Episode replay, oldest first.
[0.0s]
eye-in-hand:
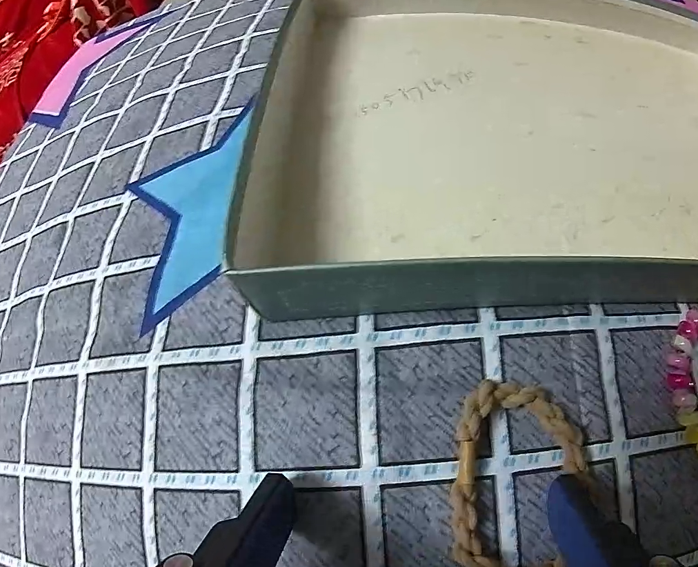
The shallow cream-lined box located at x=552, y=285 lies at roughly 11.6 centimeters from the camera.
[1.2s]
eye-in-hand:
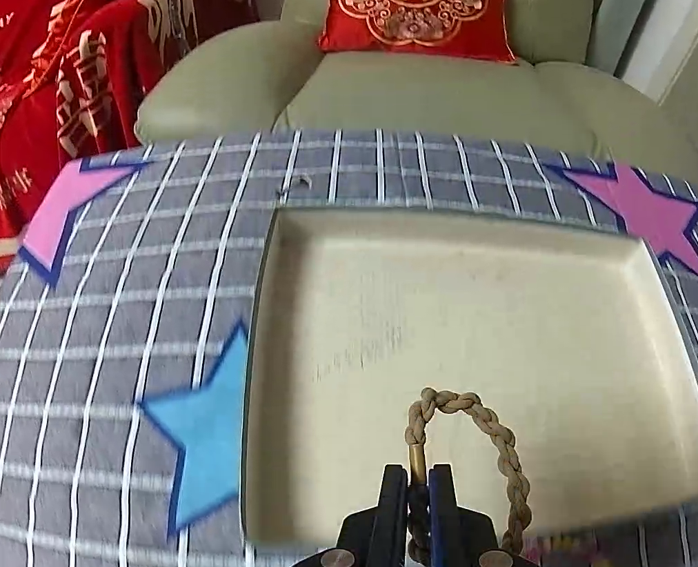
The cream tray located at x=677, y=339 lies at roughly 24.1 centimeters from the camera.
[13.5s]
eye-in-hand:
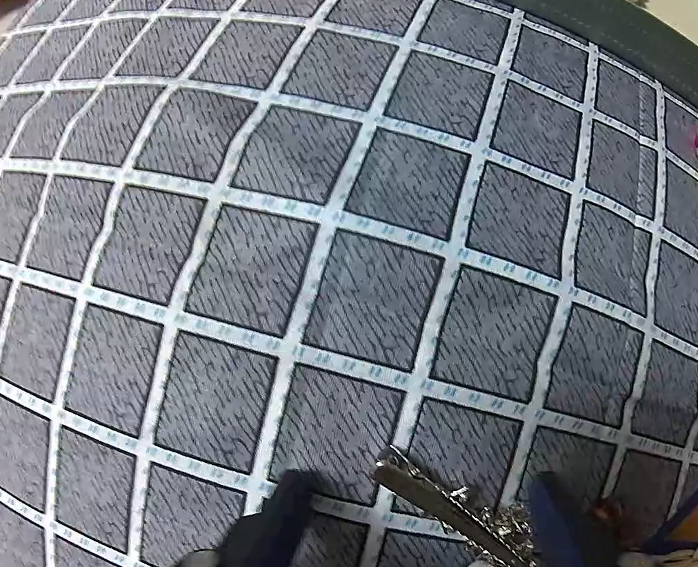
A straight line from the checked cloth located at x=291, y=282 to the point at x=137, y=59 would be 11.8 centimeters long.
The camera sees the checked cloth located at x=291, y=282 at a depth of 12.2 centimeters.
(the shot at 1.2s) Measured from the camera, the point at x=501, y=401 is 23.7 centimeters away.
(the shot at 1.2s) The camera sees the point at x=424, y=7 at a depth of 74.7 centimeters.
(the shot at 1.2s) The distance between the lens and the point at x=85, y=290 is 29.0 centimeters.
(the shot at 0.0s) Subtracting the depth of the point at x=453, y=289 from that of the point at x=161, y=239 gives 5.2 centimeters.
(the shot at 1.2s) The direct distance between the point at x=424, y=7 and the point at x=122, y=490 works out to 92.2 centimeters.
